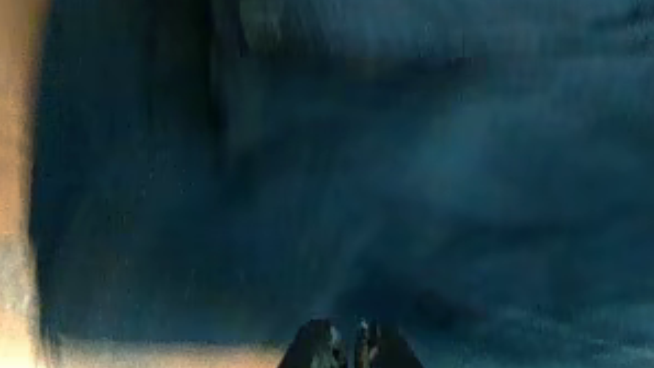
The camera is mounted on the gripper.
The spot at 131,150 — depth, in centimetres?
27.4 centimetres
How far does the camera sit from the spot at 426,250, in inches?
12.6 inches
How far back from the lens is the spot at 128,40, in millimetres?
273 millimetres
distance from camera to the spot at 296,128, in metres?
0.300 metres
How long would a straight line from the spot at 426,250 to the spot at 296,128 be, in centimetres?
8.0 centimetres
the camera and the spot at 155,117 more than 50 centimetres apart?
nope
